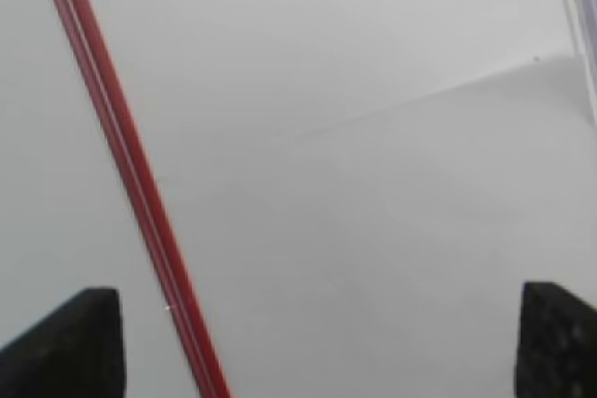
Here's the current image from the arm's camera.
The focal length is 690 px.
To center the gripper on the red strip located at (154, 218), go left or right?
Pretty sure it's left.
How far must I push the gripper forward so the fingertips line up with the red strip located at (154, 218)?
The red strip located at (154, 218): 12.4cm.
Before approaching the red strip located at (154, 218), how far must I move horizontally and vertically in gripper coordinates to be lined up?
It's 5.8cm to the left and 3.5cm down in the gripper's frame.
